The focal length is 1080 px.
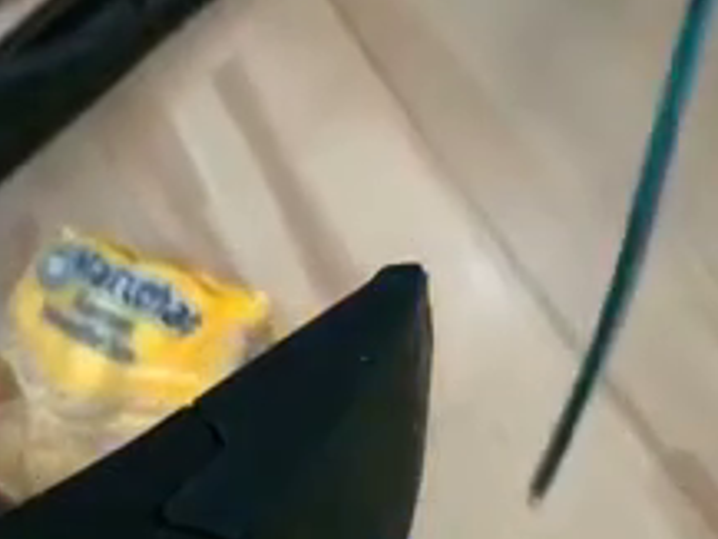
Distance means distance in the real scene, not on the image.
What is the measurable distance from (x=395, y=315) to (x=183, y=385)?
34.9cm

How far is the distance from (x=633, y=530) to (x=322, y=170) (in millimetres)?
213

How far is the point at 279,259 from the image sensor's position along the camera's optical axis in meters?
0.475

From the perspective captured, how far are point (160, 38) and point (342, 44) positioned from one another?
120mm

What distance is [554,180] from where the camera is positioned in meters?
0.410

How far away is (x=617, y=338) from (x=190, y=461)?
0.317m

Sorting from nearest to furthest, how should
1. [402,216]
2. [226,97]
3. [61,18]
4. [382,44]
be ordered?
[402,216] → [382,44] → [226,97] → [61,18]

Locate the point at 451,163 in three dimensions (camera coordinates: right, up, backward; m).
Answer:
(0.038, 0.044, -0.442)

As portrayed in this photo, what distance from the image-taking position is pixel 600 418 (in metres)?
0.366

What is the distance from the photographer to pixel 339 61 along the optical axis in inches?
19.73

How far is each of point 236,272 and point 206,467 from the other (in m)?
0.417

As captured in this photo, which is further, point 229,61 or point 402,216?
point 229,61

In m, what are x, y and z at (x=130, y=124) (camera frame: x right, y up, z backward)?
(-0.112, 0.075, -0.567)

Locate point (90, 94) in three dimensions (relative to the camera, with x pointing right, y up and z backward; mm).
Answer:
(-136, 92, -587)

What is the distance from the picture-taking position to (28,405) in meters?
0.466

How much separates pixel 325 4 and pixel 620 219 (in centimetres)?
20.6

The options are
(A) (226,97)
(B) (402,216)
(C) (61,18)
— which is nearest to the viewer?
(B) (402,216)

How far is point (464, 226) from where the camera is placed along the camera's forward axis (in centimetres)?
42.7

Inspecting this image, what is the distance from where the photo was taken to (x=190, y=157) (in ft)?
1.745

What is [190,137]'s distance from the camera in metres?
0.537

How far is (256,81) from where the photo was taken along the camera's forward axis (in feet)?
1.731

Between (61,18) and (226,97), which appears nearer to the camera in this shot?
(226,97)

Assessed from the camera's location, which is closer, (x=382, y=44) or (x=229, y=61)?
(x=382, y=44)
